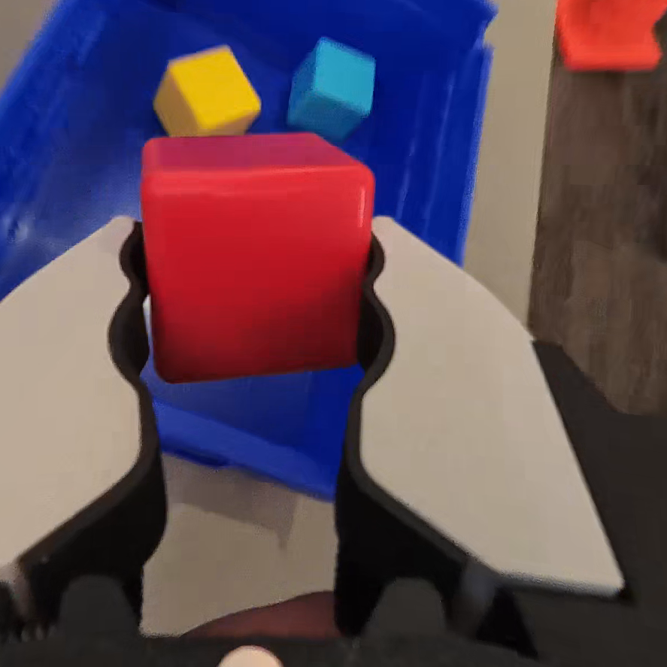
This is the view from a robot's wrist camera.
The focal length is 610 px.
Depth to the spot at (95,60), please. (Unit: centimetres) 32.5 cm
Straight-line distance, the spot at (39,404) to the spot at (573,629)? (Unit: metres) 0.065 m
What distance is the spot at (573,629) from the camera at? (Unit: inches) 2.5 in
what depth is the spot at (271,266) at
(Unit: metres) 0.108 m
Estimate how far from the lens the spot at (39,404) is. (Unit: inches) 3.0 in
